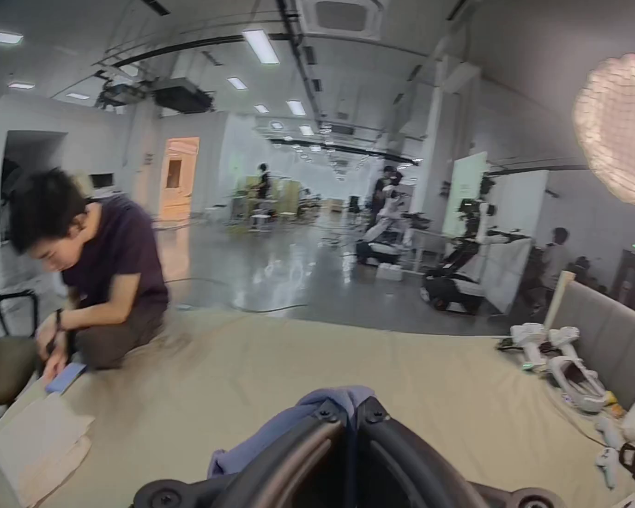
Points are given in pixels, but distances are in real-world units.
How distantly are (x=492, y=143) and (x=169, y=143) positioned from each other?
863.8cm

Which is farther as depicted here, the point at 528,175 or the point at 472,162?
the point at 472,162

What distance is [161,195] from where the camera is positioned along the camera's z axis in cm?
626.7

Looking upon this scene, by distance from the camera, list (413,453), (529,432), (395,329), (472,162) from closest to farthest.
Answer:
1. (413,453)
2. (529,432)
3. (395,329)
4. (472,162)

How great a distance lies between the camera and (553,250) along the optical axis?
2.415 meters

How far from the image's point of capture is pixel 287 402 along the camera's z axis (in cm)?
56.5

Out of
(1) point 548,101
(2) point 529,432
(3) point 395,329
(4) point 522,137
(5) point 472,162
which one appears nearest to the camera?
(2) point 529,432

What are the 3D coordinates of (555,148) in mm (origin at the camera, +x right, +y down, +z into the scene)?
(6817, -3513, 5194)

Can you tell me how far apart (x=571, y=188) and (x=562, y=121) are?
217.1 centimetres

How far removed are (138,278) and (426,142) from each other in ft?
20.989

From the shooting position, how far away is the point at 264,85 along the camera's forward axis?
19.775 feet

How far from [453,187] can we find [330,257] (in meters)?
2.524

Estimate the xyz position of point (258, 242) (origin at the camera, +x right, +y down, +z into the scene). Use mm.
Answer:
(-1097, -230, 4813)

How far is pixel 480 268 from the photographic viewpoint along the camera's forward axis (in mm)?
3243

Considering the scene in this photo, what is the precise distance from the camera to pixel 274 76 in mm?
5784

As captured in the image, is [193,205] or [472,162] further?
[193,205]

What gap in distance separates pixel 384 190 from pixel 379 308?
7.069 feet

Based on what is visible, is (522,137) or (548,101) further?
(522,137)

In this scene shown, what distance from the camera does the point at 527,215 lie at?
7.393 feet

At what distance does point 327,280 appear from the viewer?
317.5cm

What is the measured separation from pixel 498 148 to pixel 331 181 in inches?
187.14

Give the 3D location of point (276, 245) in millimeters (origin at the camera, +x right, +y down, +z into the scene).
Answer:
(-729, -151, 4680)

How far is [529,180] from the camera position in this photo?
7.423ft
